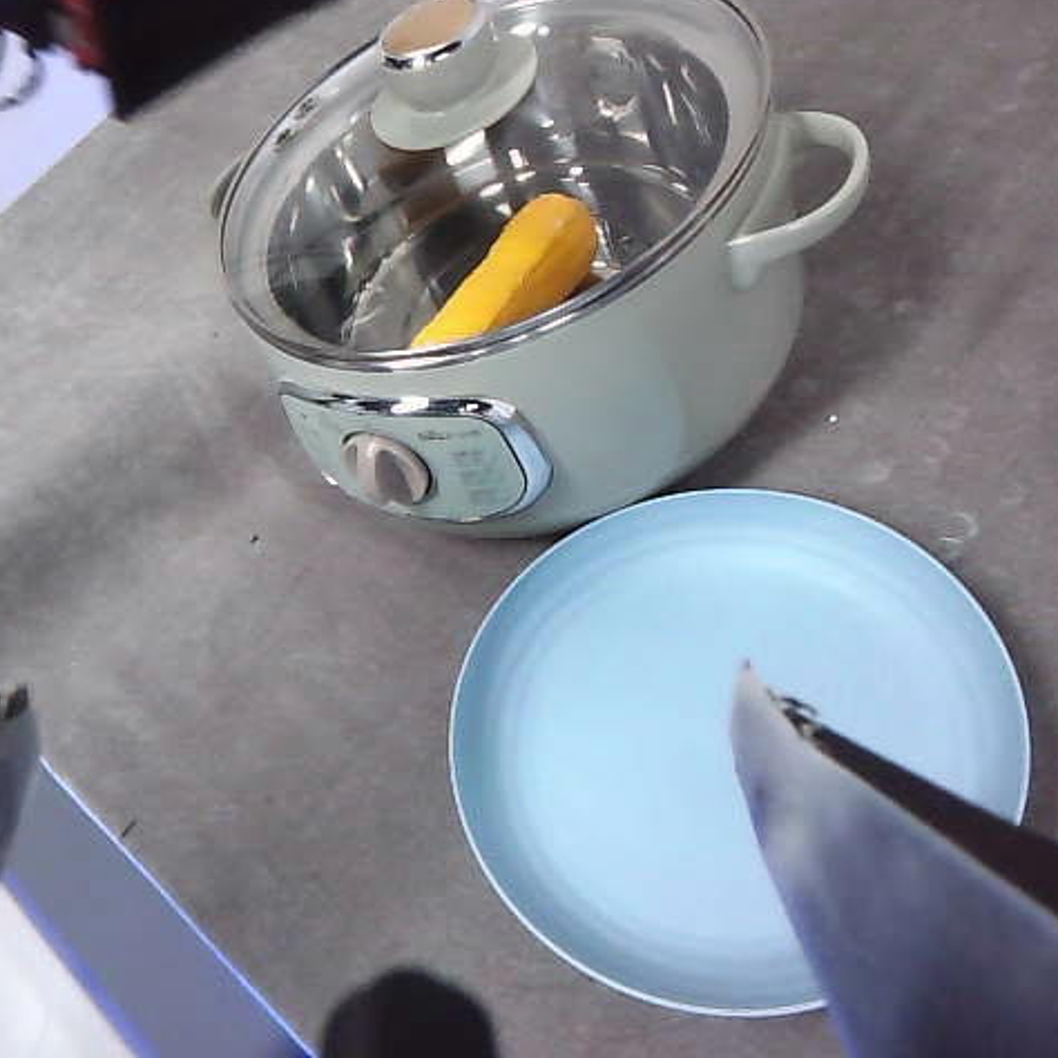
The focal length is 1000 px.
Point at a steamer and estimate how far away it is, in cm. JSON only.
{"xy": [599, 411], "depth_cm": 38.8}
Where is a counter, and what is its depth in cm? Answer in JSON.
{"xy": [175, 590], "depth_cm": 54.1}
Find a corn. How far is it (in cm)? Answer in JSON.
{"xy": [512, 271], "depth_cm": 46.0}
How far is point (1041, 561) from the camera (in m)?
0.385
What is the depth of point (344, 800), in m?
0.433
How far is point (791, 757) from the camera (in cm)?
11.7
